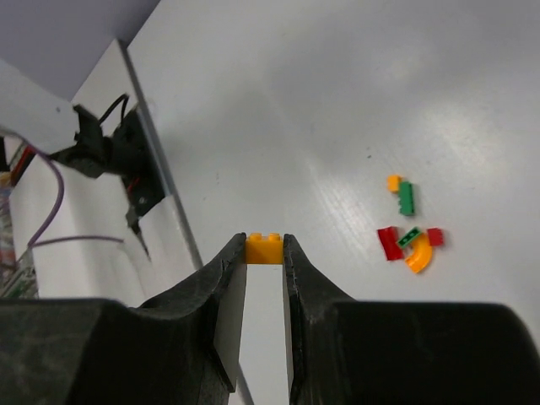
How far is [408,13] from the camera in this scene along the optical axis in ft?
1.15

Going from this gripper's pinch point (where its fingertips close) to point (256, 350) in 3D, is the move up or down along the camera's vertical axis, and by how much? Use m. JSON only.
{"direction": "down", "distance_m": 0.025}

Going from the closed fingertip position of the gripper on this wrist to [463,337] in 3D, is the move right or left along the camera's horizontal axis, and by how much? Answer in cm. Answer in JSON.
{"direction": "right", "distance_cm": 2.4}

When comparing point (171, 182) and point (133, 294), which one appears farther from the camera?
point (133, 294)

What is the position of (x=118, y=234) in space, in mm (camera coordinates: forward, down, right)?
(621, 63, -298)

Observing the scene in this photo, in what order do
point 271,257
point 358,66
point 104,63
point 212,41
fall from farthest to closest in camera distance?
point 104,63
point 212,41
point 358,66
point 271,257

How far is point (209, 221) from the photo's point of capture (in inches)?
19.01

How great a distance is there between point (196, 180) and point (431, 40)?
0.36 m

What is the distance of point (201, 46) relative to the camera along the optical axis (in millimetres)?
539

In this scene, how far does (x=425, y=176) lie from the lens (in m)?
0.32

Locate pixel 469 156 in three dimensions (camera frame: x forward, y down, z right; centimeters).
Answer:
(30.2, -4.1, 17.7)

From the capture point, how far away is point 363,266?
347 mm

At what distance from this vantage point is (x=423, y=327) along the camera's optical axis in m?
0.03

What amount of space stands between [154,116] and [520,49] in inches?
20.73

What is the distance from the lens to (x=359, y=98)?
0.37 meters

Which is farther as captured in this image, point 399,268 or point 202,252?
point 202,252

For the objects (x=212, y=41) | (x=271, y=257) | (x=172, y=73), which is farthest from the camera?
(x=172, y=73)

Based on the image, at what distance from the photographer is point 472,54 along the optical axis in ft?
1.02

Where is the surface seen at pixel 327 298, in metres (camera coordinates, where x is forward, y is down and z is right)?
(0.080, 0.024, 0.012)

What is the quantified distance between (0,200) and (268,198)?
983 millimetres

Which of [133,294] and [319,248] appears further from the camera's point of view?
[133,294]

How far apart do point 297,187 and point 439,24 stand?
0.23 meters

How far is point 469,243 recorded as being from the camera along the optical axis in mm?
295

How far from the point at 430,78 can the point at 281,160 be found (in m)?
0.19

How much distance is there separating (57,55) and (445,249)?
0.79m

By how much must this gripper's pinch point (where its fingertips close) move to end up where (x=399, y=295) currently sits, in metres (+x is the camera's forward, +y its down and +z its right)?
(0.174, 0.075, 0.126)

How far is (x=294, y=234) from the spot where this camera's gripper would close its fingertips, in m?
0.25
